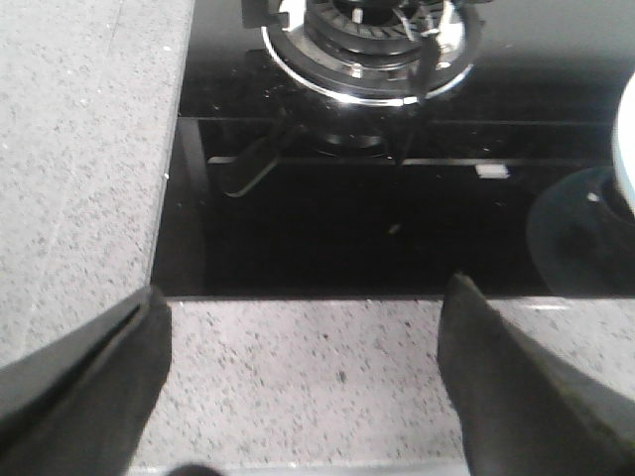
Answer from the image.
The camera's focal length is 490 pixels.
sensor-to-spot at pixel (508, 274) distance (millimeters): 296
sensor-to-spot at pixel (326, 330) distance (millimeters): 273
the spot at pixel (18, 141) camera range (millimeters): 330
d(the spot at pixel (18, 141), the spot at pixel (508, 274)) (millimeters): 330
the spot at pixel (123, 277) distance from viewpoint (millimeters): 282
